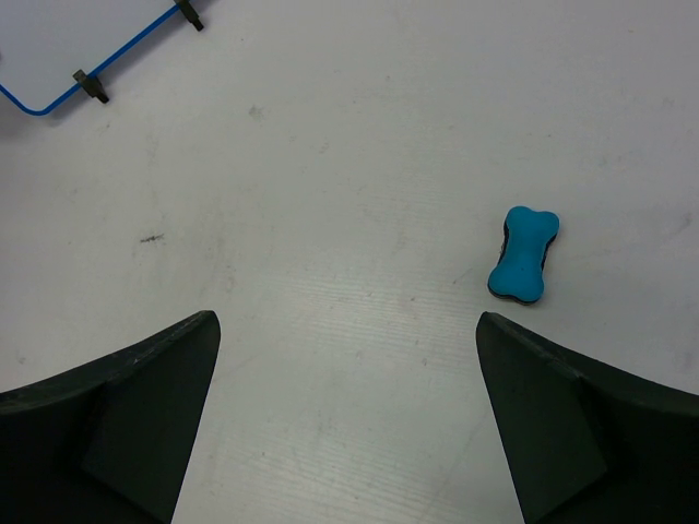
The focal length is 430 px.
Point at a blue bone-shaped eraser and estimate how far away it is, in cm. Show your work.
Position in the image: (524, 253)
Edge pixels: (512, 298), (535, 211)
Size in pixels = √((535 - 512)² + (298 - 211)²) = 90 px
Real size ≈ 6.9 cm
Depth = focal length · real size / size in pixels = 430 · 6.9 / 90 = 33.0 cm
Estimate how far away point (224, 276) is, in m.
0.404
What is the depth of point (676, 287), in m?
0.301
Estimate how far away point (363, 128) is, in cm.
40.6
